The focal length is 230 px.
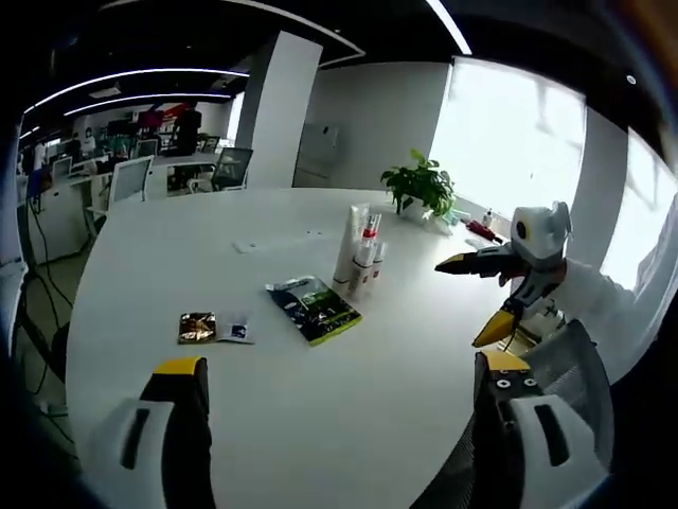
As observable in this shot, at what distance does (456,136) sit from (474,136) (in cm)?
22.7

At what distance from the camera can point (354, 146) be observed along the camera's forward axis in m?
2.99

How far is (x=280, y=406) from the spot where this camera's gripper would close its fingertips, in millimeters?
181

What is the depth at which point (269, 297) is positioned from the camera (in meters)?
0.40

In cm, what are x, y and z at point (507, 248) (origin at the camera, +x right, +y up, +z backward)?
(23.8, 0.9, -25.8)

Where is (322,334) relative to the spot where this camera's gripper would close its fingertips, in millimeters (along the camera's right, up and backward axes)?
(-30, -79, -221)

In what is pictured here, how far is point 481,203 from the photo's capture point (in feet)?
6.85

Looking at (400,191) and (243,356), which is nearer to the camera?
(243,356)

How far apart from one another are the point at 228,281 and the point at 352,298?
25.3cm

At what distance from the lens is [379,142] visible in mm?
2710

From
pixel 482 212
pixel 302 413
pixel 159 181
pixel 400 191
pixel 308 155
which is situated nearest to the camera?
pixel 302 413

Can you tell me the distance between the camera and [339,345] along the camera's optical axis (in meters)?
0.33

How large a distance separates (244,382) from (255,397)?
1.04 inches

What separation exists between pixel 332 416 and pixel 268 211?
725mm

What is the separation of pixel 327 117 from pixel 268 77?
1362 millimetres

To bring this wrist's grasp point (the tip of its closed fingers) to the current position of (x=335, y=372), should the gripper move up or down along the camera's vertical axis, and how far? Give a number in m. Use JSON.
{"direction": "down", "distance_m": 0.117}

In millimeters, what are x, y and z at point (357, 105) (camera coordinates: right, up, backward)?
(218, 2219, -2787)

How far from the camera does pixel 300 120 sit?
8.603ft

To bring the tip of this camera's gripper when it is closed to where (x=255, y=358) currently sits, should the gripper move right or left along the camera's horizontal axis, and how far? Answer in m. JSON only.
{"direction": "left", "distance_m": 0.120}

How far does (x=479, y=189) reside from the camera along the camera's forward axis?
2068 millimetres

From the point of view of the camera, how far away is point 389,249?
0.71 metres

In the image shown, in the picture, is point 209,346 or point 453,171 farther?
point 453,171

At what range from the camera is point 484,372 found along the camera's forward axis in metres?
0.08

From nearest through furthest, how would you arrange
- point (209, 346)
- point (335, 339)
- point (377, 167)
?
point (209, 346) → point (335, 339) → point (377, 167)

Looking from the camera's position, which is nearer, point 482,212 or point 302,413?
point 302,413

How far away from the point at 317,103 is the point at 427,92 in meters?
2.02

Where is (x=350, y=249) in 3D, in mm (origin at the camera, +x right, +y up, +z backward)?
(13, 9, -401)
